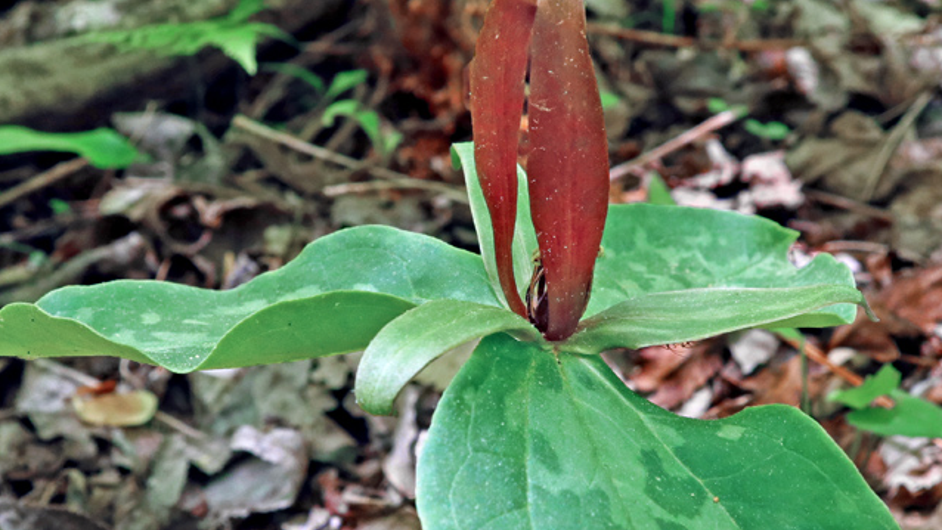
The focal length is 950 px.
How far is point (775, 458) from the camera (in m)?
0.133
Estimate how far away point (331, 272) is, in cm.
15.0
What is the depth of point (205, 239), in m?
0.299
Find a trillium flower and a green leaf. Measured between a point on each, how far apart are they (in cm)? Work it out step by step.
Trillium flower: pixel (549, 140), depth ≈ 13.3 cm
Green leaf: pixel (700, 315), depth ≈ 13.5 cm
Gap in the image plane ≈ 3.3 cm
Depth gap = 13.5 - 13.3 = 0.2 cm
Straight-line distance = √(gap in the image plane² + depth gap²) = √(3.3² + 0.2²) = 3.3 cm
